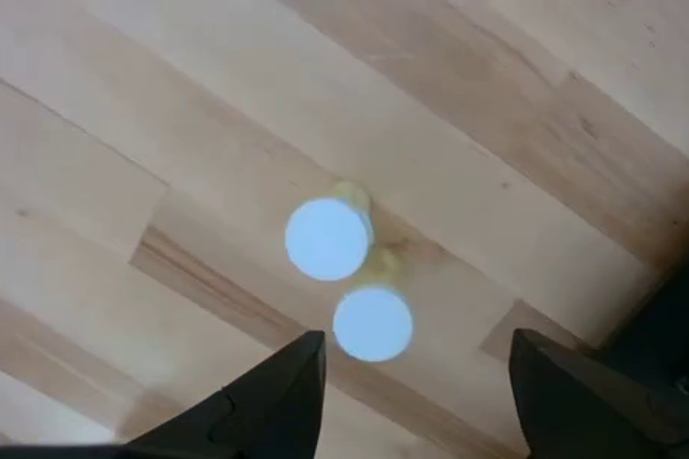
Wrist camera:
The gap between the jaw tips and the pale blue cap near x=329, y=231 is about 5.4 centimeters.
